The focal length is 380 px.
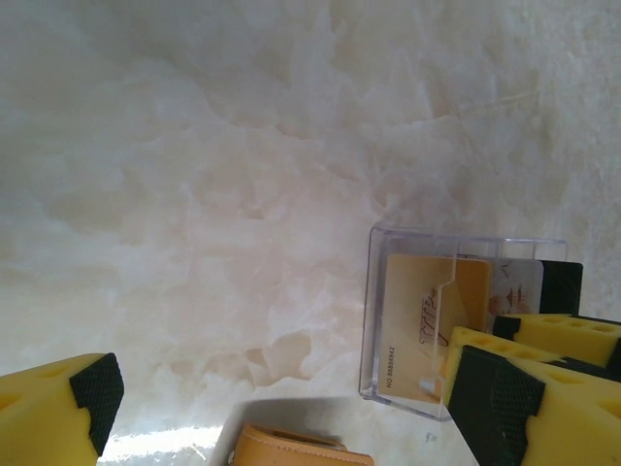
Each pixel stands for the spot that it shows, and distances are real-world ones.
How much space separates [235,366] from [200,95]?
0.125m

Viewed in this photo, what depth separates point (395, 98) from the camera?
232 millimetres

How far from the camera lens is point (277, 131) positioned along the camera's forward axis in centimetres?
18.6

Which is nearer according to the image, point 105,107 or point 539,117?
point 105,107

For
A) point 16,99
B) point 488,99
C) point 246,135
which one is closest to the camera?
point 16,99

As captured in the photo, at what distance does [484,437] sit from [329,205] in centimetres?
13.1

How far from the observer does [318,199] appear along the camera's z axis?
0.204 m

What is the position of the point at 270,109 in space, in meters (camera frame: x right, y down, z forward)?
(-0.016, -0.061, 0.183)

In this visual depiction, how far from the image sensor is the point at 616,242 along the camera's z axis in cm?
49.5

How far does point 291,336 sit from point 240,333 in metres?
0.031

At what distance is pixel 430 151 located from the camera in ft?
0.839

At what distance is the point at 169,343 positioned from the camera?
16.4cm

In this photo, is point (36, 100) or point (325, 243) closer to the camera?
point (36, 100)

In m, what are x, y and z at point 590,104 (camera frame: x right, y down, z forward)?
(0.310, -0.143, 0.408)

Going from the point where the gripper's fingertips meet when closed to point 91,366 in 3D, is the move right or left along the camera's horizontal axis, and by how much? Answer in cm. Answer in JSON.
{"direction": "left", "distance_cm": 4.7}

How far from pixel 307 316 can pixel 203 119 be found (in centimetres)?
11.2

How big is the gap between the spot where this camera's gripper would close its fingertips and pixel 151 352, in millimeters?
94

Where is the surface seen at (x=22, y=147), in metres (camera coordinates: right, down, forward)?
(-0.096, -0.030, 0.129)

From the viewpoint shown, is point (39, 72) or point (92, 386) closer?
point (92, 386)

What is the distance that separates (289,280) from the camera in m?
0.198

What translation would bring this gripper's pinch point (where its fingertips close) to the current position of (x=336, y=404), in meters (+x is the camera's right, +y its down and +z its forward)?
(0.018, 0.065, 0.131)

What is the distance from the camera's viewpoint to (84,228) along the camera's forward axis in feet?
0.465

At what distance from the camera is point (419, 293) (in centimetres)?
22.2

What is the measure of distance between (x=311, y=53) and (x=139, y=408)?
18.4cm

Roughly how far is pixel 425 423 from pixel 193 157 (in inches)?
9.76

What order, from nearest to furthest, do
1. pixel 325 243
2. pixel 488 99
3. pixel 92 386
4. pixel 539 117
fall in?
pixel 92 386 < pixel 325 243 < pixel 488 99 < pixel 539 117

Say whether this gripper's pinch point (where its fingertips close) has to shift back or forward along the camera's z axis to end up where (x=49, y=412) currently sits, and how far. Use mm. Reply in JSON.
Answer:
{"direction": "back", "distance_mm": 24}
